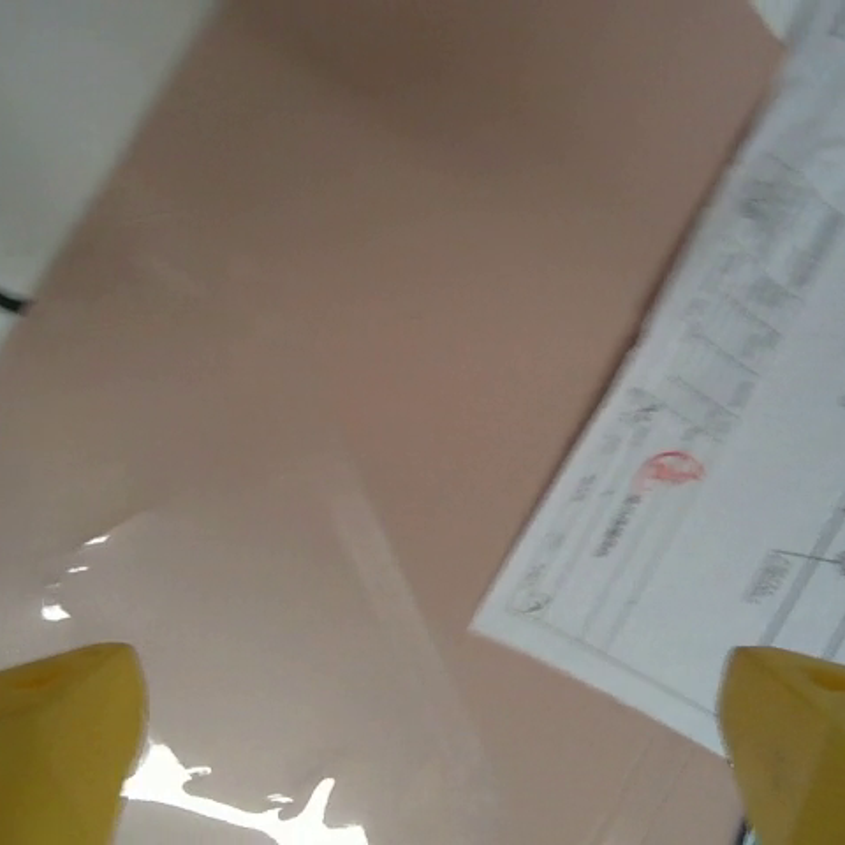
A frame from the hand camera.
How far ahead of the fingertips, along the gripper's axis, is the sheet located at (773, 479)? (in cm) 14.5
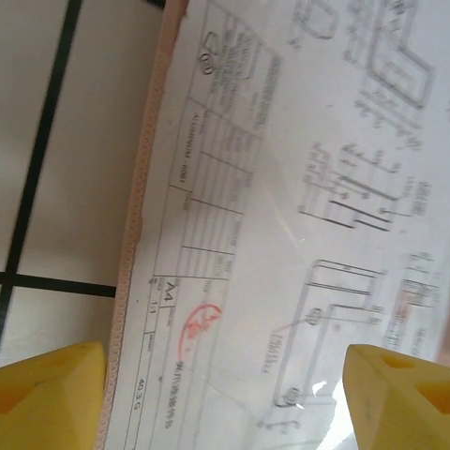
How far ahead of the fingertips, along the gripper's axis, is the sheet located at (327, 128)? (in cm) 9.9
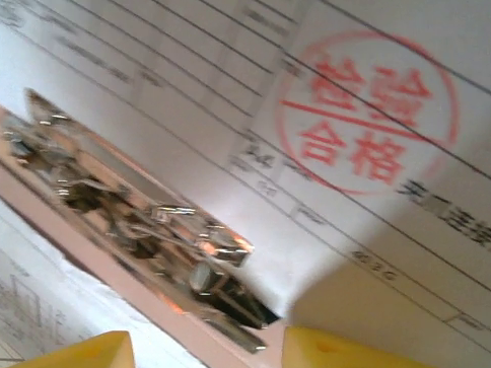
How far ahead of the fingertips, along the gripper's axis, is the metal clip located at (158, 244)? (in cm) 2.6
